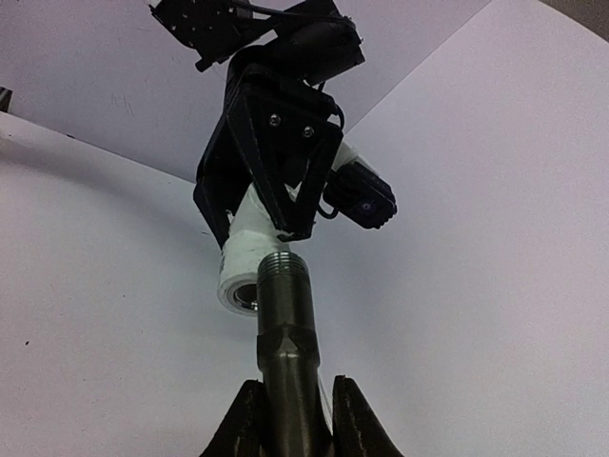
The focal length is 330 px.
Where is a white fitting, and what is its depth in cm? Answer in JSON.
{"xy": [252, 240], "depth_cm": 15.2}
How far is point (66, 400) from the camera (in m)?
0.298
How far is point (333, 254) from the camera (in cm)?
74.5
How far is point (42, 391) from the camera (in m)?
0.281
